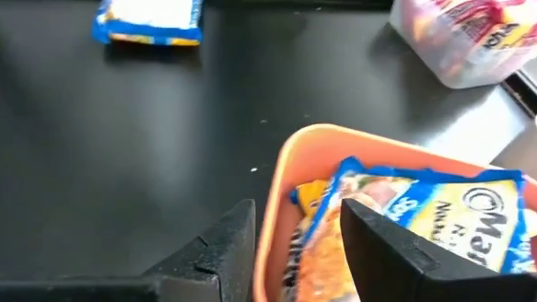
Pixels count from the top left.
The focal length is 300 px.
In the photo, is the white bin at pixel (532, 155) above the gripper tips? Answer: Yes.
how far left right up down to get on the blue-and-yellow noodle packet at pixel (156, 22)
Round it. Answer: Left: 14 cm, up: 9 cm.
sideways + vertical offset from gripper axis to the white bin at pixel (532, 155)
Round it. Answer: Right: 21 cm, down: 3 cm.
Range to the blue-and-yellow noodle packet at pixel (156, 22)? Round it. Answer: 31 cm.
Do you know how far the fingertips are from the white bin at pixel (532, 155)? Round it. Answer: 26 cm.
